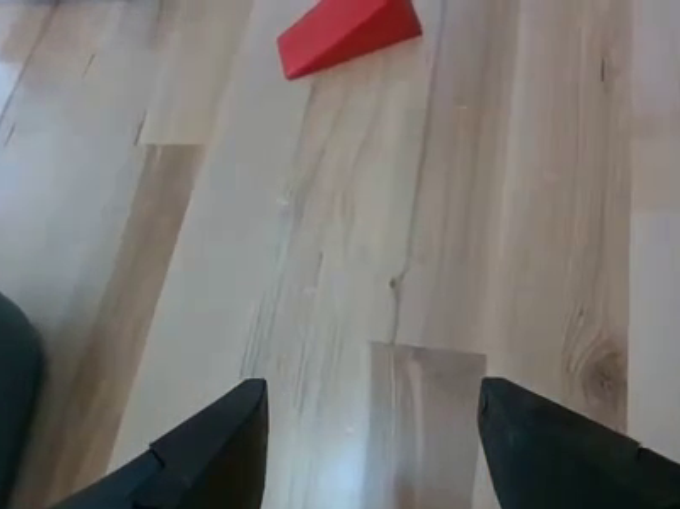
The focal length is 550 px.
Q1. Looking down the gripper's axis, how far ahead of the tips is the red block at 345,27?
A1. 173 mm

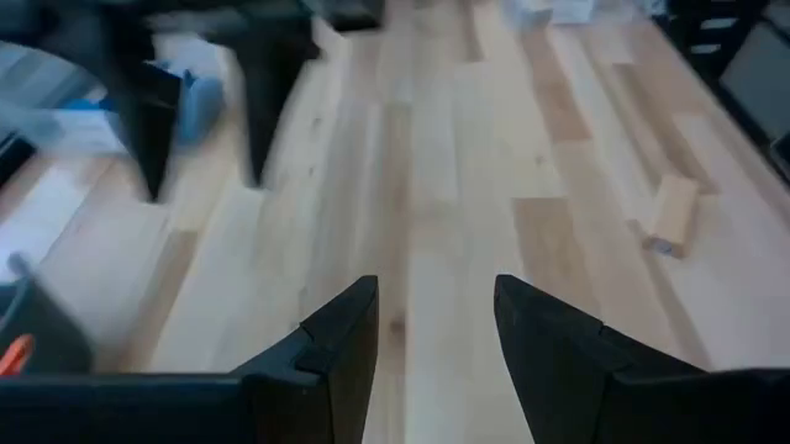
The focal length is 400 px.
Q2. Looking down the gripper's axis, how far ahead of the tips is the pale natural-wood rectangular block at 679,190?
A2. 216 mm

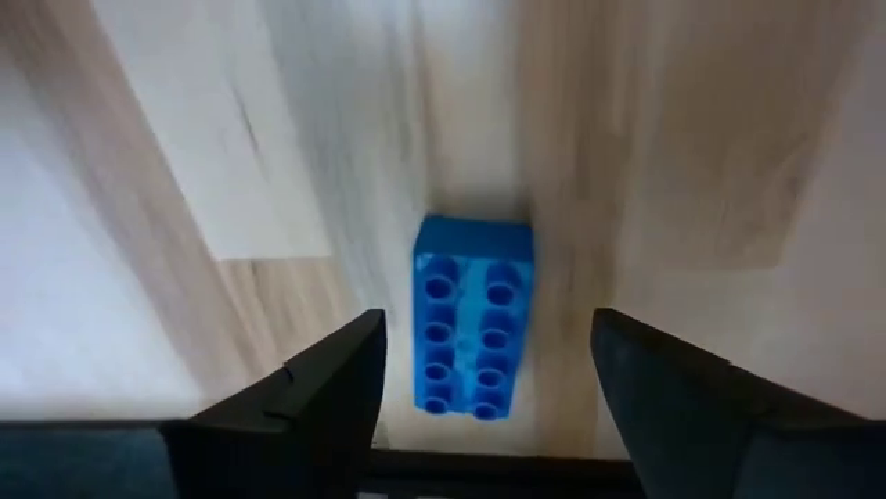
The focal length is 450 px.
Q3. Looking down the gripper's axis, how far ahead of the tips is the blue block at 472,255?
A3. 11 mm

